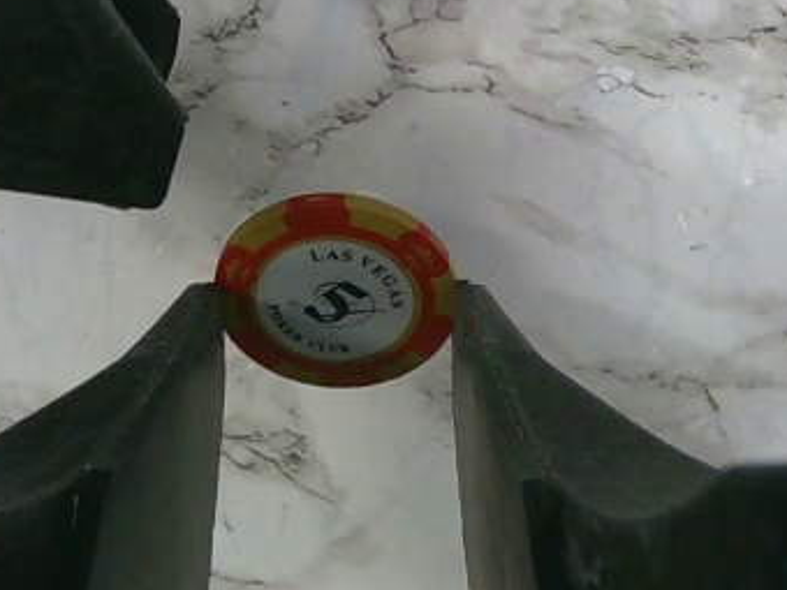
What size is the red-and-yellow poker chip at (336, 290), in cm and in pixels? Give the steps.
Actual size: about 3.7 cm
Edge pixels: (223, 290), (454, 290)
Size in the image = 454 - 223 = 231 px
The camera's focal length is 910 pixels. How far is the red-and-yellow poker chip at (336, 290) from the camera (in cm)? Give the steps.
Depth = focal length * actual size / size in the image = 910 * 3.7 / 231 = 14.6 cm
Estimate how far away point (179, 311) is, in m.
0.13
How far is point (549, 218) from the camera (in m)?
0.19
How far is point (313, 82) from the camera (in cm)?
20.3
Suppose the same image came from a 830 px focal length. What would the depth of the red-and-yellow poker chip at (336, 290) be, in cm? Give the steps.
Depth = focal length * actual size / size in the image = 830 * 3.7 / 231 = 13.3 cm
